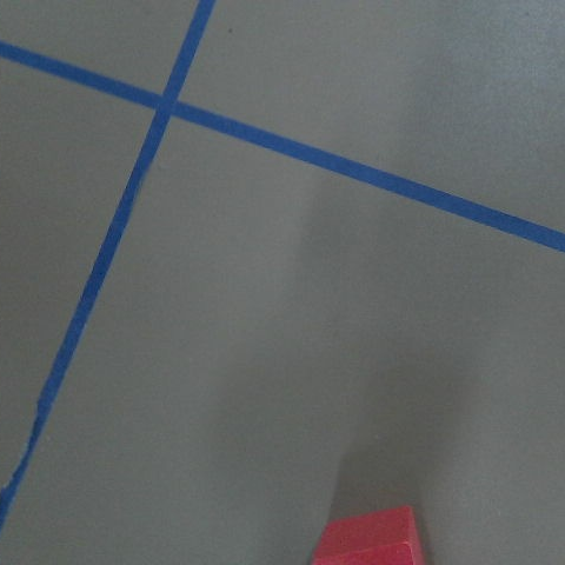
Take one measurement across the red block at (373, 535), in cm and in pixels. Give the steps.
Actual size ≈ 5.5 cm
Opposite edges: (323, 535), (417, 535)
Size in the image = 417 − 323 = 94 px
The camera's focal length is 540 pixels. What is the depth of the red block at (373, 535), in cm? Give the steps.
Depth = focal length × actual size / size in the image = 540 × 5.5 / 94 = 31.6 cm
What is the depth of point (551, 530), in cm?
32.0
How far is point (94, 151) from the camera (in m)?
0.35
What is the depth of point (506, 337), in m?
0.32
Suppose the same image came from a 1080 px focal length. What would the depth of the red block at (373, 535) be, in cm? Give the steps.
Depth = focal length × actual size / size in the image = 1080 × 5.5 / 94 = 63.2 cm
